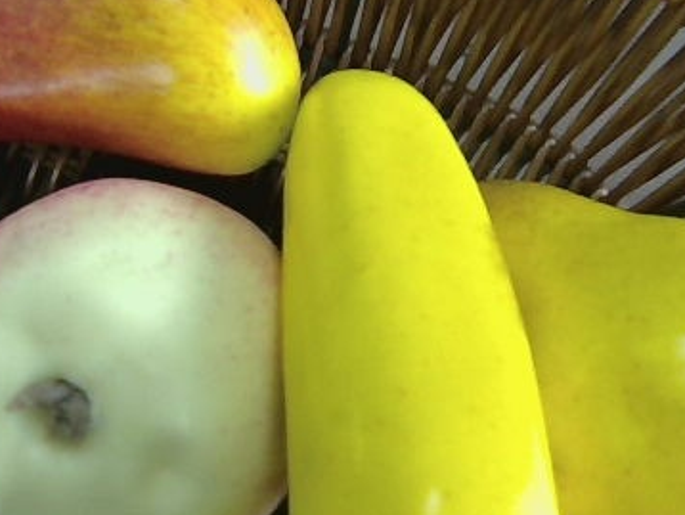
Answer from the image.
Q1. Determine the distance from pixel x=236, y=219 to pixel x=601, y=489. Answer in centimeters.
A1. approx. 8.3 centimeters

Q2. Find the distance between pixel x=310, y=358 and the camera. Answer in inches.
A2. approx. 5.7 inches

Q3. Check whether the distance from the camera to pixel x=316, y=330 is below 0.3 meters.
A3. yes

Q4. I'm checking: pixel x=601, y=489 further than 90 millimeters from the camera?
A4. yes

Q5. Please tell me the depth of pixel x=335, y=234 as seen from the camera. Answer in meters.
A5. approx. 0.154 meters

